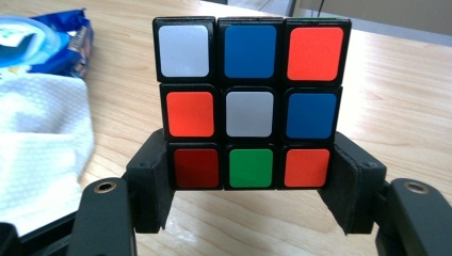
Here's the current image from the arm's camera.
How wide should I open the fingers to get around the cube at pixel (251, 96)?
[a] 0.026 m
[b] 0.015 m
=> b
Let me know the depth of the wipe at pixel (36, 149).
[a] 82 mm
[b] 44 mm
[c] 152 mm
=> c
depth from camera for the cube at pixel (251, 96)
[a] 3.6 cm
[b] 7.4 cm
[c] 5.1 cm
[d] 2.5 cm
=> b
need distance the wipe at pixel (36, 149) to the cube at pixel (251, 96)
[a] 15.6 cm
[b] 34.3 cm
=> a
